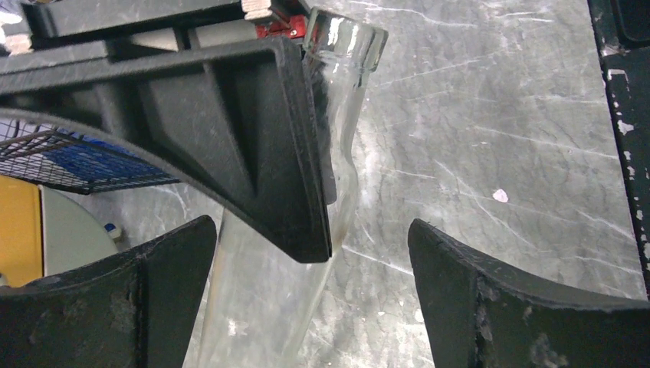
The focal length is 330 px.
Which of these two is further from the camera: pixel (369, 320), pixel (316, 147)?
pixel (369, 320)
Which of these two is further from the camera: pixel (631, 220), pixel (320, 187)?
pixel (631, 220)
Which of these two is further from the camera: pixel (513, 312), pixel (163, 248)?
pixel (163, 248)
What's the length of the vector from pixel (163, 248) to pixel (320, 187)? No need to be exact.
5 cm
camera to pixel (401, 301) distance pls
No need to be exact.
25 cm
